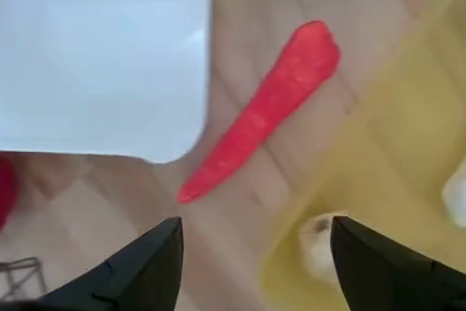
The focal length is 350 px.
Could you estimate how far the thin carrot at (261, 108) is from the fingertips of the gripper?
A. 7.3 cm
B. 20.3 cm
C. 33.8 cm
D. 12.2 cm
D.
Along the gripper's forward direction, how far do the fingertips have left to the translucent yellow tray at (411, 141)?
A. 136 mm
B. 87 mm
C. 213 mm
A.
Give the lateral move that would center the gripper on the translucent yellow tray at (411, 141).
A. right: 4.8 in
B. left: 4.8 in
A.
